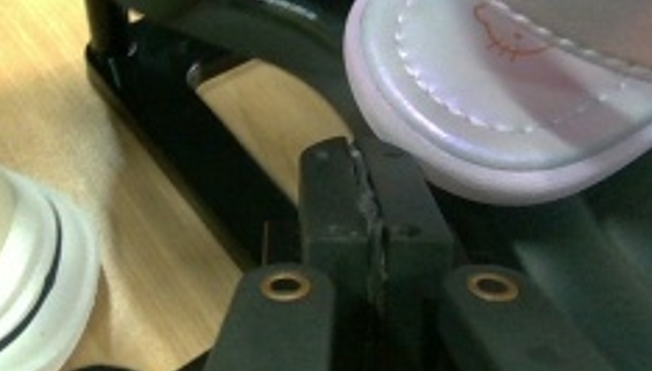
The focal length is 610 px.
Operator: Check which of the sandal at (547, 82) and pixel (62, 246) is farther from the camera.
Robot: I'd go with pixel (62, 246).
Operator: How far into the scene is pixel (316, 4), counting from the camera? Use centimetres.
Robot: Maybe 13 centimetres.
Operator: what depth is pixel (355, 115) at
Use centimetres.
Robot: It's 13 centimetres away.
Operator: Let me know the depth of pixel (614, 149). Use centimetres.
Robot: The camera is 10 centimetres from pixel (614, 149).
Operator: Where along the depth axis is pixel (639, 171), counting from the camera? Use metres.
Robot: I'd estimate 0.12 metres.
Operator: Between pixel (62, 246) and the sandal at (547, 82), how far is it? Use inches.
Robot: It's about 6 inches.
